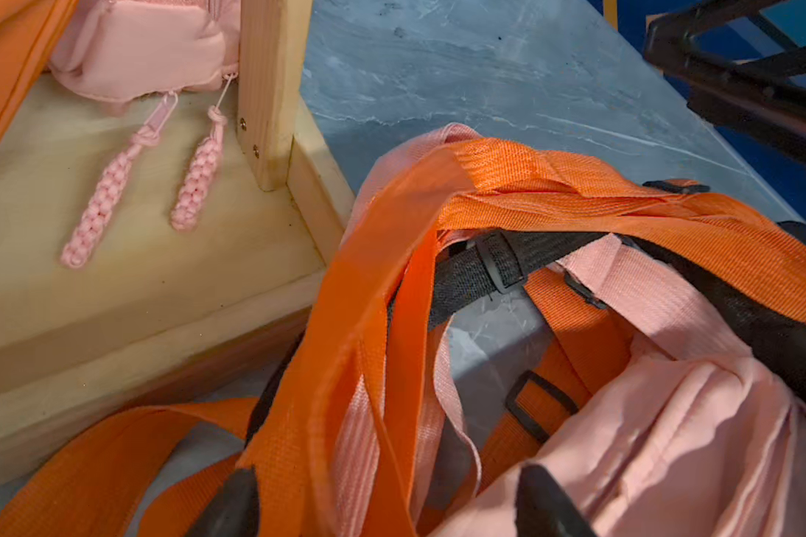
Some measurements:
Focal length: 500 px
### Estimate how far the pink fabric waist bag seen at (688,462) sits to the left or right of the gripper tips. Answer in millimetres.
right 123

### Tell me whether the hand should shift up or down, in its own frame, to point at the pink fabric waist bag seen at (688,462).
down

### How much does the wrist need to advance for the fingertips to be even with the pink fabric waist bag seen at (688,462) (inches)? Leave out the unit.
3

